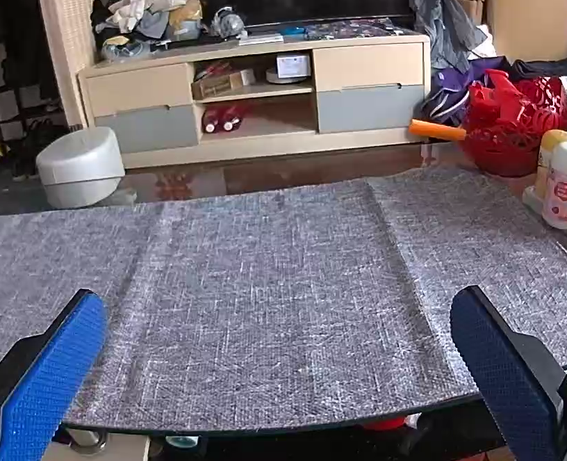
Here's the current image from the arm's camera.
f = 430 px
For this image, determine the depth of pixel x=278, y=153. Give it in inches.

70.6 inches.

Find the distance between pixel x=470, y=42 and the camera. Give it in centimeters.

158.3 centimeters.

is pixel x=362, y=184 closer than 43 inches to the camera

Yes.

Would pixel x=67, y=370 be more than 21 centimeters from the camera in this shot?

No.

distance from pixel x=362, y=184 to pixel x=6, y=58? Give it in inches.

85.3 inches.

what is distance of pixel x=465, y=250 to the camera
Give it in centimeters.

47.0 centimeters.

